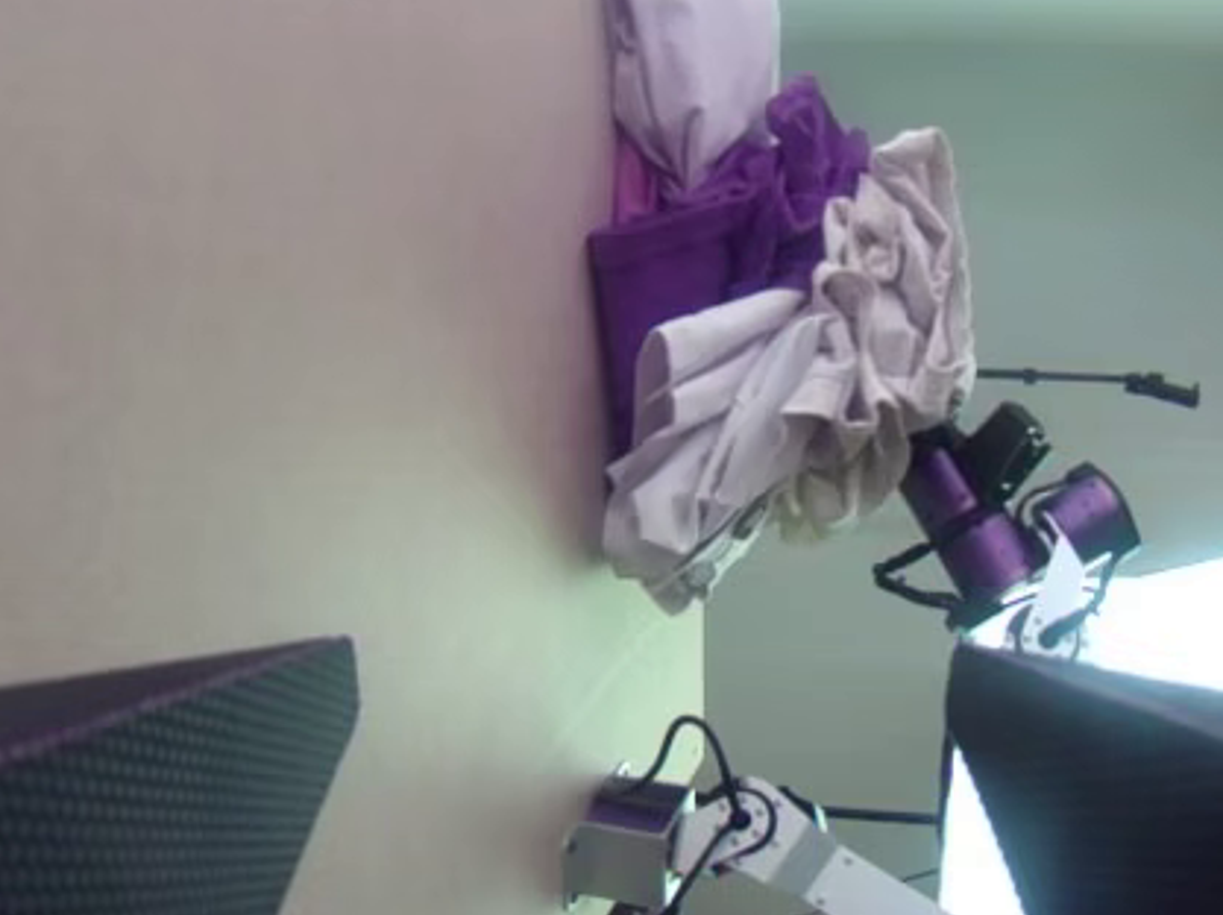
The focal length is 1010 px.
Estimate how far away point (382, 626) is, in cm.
38.2
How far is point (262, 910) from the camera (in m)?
0.083
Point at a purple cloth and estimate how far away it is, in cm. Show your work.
Pixel: (734, 236)
Edge pixels: (601, 349), (847, 130)
Apparent size = √((847 − 601)² + (349 − 130)²) = 329 px
Physical size ≈ 19.9 cm
Distance from the camera = focal length × physical size / apparent size = 1010 × 19.9 / 329 = 61.1 cm
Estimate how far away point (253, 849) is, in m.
0.082
